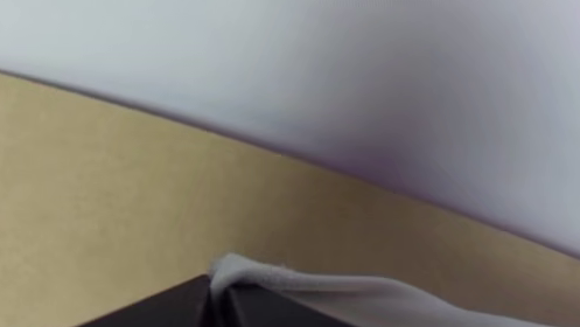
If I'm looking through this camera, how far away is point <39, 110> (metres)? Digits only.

0.190

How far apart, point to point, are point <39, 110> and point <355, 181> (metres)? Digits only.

0.188

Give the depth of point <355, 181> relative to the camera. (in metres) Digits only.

0.242

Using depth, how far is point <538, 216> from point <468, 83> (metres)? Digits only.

0.170

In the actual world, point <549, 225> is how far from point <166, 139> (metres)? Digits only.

0.311

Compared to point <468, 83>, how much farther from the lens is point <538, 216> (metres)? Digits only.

0.095

